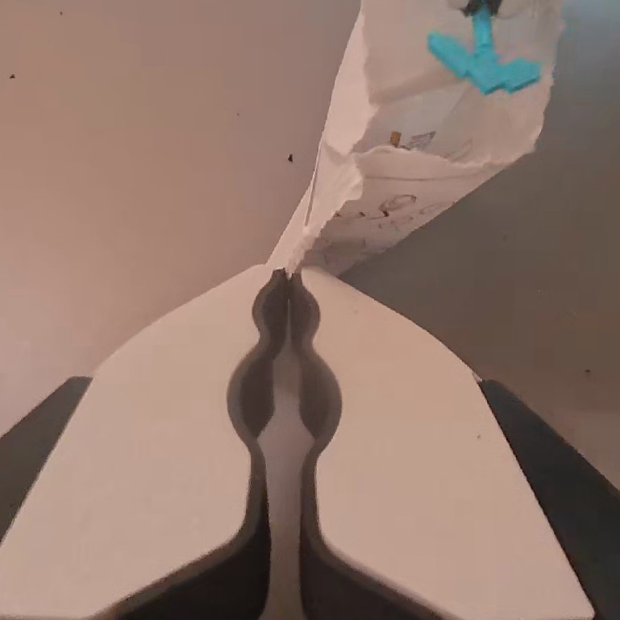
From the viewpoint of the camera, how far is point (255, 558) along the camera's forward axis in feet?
0.23

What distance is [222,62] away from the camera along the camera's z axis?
232 millimetres

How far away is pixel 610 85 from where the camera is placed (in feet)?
0.82

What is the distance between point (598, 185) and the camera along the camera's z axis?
225mm

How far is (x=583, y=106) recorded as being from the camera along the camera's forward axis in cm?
24.2

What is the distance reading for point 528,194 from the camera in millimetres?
220

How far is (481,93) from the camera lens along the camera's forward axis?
11.7cm

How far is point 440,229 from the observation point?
21.0 centimetres

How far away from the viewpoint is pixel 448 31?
0.11 metres
